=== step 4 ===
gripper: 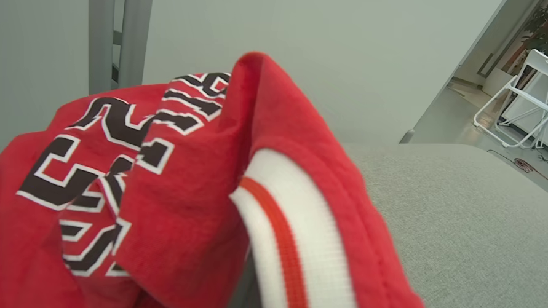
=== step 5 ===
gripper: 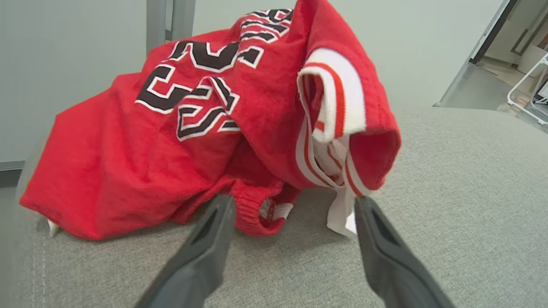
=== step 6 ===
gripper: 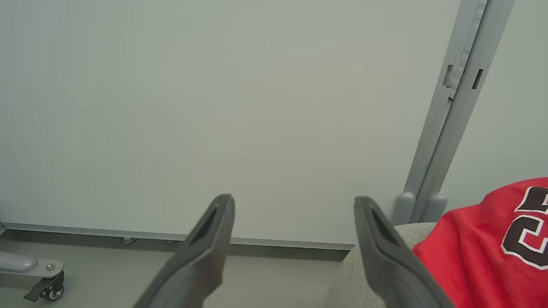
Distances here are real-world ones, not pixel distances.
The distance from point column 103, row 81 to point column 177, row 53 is 15.1 cm.
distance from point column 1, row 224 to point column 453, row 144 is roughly 105.8 cm
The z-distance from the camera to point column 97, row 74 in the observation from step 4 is 50.7 cm.
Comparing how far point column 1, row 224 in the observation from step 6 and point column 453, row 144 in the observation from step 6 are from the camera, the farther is point column 1, row 224 in the observation from step 6.
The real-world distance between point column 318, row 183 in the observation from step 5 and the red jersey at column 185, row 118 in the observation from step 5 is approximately 9.6 cm.
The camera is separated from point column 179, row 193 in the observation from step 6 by 66.8 cm.
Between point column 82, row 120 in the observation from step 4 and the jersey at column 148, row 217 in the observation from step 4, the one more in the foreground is the jersey at column 148, row 217 in the observation from step 4.
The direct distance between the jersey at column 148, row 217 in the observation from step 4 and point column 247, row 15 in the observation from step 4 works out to 53.4 cm.
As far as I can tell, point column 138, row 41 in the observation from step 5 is 57.0 cm from the camera.
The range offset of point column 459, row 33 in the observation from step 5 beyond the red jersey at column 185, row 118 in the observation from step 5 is 75.3 cm.
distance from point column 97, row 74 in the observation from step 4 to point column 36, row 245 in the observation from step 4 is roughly 43.1 cm
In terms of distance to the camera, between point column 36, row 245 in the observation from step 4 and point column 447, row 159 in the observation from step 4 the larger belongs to point column 447, row 159 in the observation from step 4.
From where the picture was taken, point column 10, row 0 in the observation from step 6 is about 51.0 cm away.
